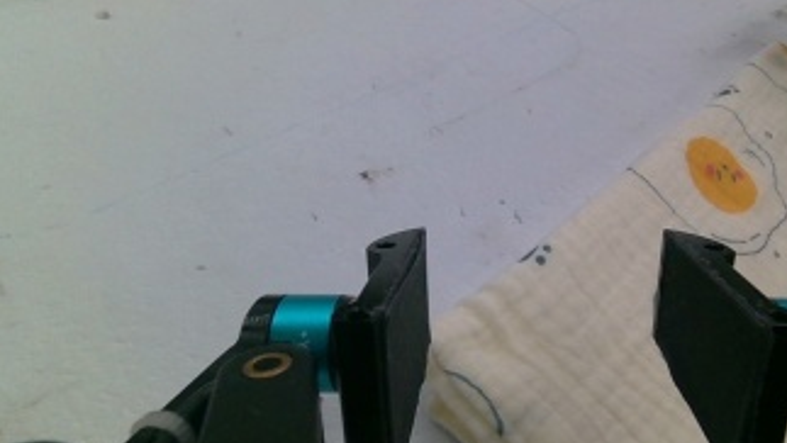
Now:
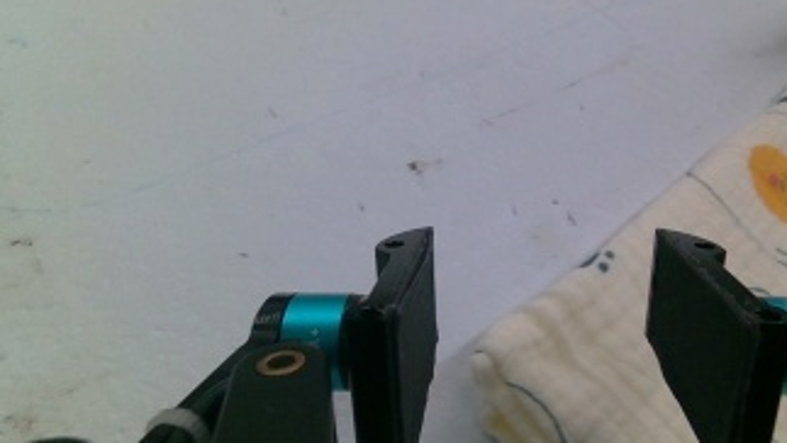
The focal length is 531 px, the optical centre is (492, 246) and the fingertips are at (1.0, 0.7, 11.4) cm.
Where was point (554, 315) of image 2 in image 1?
[492, 306]
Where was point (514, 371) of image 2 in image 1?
[451, 360]
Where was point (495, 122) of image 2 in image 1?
[445, 129]
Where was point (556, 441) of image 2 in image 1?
[493, 422]
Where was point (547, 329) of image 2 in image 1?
[485, 320]
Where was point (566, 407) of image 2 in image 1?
[501, 391]
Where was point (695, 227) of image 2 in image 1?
[633, 219]
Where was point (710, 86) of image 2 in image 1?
[654, 84]
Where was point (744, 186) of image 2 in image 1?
[681, 177]
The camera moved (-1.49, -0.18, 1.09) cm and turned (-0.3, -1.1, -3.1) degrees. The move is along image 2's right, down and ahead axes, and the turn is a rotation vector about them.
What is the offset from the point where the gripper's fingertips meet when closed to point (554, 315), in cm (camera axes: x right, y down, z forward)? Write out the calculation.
Same point in image 1: (492, 306)
Lens distortion: small
Corrected for the turn = (492, 306) rotated by (0.3, 1.1, 3.1) degrees = (499, 303)
Shift in x = 499 - 554 = -55 px
Pixels from centre = 499 - 492 = 7 px
Depth = (focal length · move right - pixels from centre · move ahead) / shift = (531 · (-1.49) - 7 · 1.09) / (-55) = (-791.19 - 7.63) / (-55) = -798.82 / (-55) = 14.5 cm
Right of the camera = (x - centre x) · depth / focal length = (554 - 492) · 14.5 / 531 = 1.7 cm
Down from the camera = (y - centre y) · depth / focal length = (315 - 246) · 14.5 / 531 = 1.9 cm
From the fingertips = (right, down, depth) - fingertips = (1.7, 1.9, 14.5) - (1.0, 0.7, 11.4) = (0.7, 1.2, 3.1) cm
Between the fingers? no
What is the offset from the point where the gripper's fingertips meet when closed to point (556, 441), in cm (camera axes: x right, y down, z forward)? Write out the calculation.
Same point in image 1: (493, 422)
Lens distortion: small
Corrected for the turn = (493, 422) rotated by (0.3, 1.1, 3.1) degrees = (494, 419)
Shift in x = 494 - 556 = -62 px
Pixels from centre = 494 - 492 = 2 px
Depth = (focal length · move right - pixels from centre · move ahead) / shift = (531 · (-1.49) - 2 · 1.09) / (-62) = (-791.19 - 2.18) / (-62) = -793.37 / (-62) = 12.8 cm
Right of the camera = (x - centre x) · depth / focal length = (556 - 492) · 12.8 / 531 = 1.5 cm
Down from the camera = (y - centre y) · depth / focal length = (441 - 246) · 12.8 / 531 = 4.7 cm
From the fingertips = (right, down, depth) - fingertips = (1.5, 4.7, 12.8) - (1.0, 0.7, 11.4) = (0.5, 4.0, 1.4) cm
Between the fingers? no
